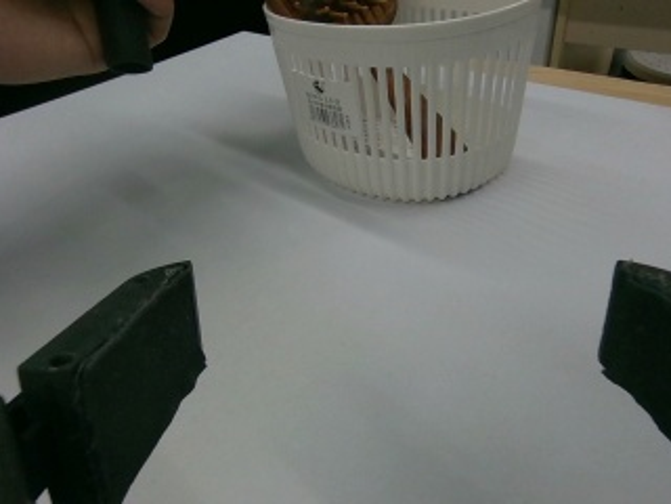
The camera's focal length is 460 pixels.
> Between the point at (619,431) and the small label at pixel (330,103), which is nearer the lens?
The point at (619,431)
> Is the point at (59,261) or is the point at (288,345) the farther one from the camera?
The point at (59,261)
> Measure the straight-line distance from the white basket at pixel (409,116) to the small label at pixel (330,103). Use m. Round it.
0.04 metres
> Between the point at (137,200) and the white basket at pixel (409,116), what's closest to the camera?
The white basket at pixel (409,116)
> Determine whether the point at (563,137) or the point at (487,95) is closer to the camera.
The point at (487,95)
> The point at (118,404) — depth? Use m. Round it.
0.07 metres
